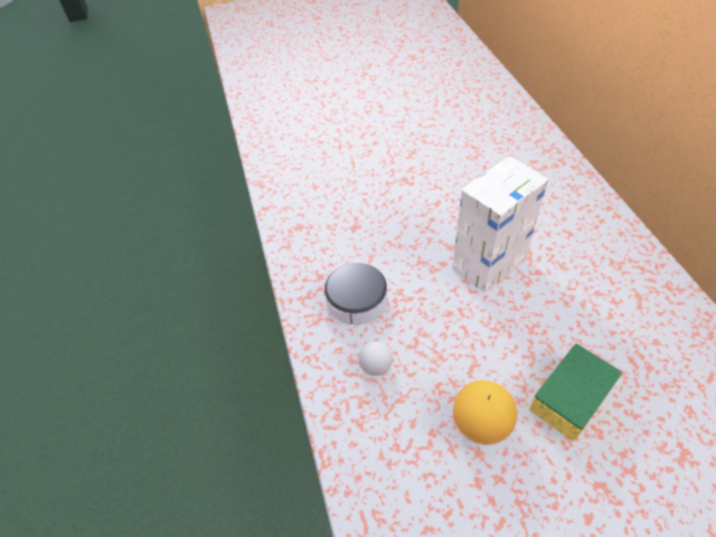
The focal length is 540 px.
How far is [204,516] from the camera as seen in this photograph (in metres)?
1.38

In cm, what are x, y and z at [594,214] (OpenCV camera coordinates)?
(36.2, -8.3, 82.5)

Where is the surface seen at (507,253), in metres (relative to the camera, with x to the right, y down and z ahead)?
(0.197, -0.020, 0.712)

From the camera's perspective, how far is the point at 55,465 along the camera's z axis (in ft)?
4.88

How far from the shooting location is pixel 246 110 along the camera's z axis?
1051 millimetres

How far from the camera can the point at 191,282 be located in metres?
1.87

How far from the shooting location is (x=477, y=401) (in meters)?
0.58

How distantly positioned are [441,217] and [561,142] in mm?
279

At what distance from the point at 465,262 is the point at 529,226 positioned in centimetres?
9.5

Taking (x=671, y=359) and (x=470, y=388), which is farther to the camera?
(x=671, y=359)

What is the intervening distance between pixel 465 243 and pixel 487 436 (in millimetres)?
253

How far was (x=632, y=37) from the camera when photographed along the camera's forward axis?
0.93 m

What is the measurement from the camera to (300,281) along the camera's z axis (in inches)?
30.61

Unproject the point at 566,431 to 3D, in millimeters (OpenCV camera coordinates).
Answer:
(234, 182, 604)

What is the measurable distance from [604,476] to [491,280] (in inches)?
10.63

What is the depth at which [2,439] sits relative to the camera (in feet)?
5.07

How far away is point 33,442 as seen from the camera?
1.53 m

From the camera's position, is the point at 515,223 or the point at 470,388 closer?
the point at 470,388

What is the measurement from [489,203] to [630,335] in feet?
0.85

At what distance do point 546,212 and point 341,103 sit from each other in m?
0.45

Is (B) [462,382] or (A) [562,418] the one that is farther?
(B) [462,382]
